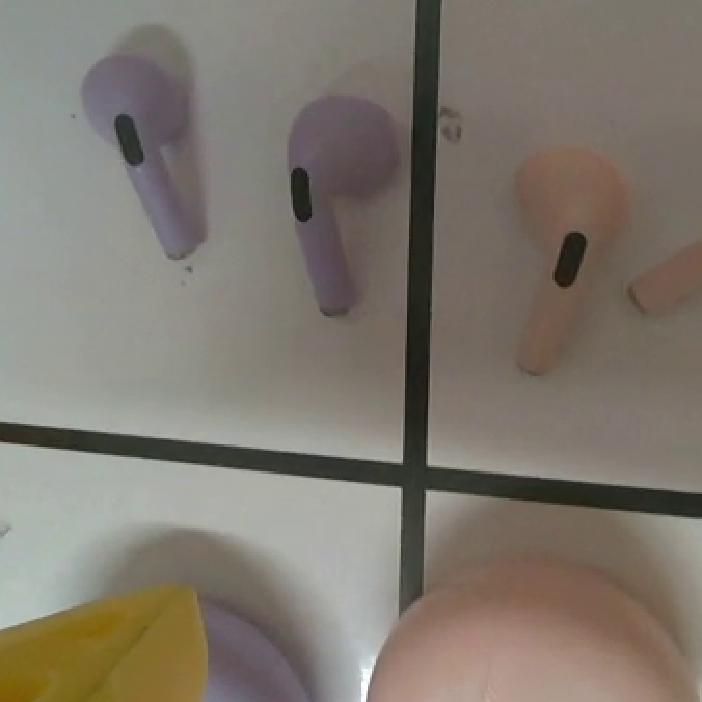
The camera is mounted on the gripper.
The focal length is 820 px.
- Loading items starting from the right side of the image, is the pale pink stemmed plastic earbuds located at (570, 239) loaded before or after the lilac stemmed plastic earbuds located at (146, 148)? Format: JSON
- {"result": "before"}
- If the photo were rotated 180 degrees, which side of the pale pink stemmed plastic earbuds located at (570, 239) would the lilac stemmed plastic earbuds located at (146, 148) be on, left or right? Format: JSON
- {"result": "right"}
